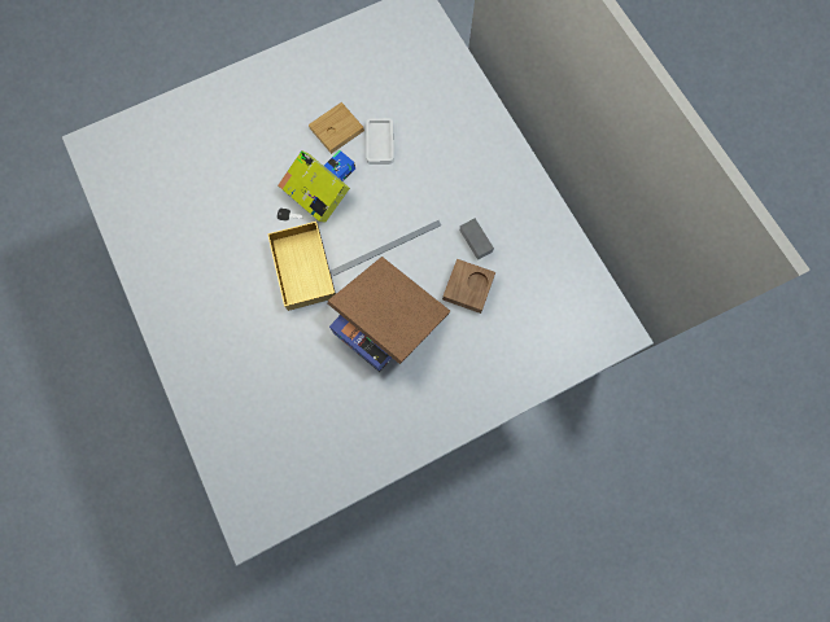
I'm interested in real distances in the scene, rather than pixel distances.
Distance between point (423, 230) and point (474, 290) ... 0.161 meters
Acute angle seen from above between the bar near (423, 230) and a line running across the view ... 27 degrees
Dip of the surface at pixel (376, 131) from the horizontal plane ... 0 degrees
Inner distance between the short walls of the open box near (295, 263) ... 0.146 meters
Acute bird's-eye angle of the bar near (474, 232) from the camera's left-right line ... 61 degrees
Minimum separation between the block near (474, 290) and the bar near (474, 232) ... 0.020 meters
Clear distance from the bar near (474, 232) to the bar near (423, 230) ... 0.037 meters
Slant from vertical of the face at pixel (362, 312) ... 64 degrees
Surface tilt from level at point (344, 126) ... 0 degrees
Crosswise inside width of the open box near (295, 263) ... 0.092 meters
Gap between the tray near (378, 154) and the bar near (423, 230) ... 0.155 meters
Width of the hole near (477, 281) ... 0.039 meters
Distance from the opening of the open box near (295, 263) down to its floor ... 0.033 meters
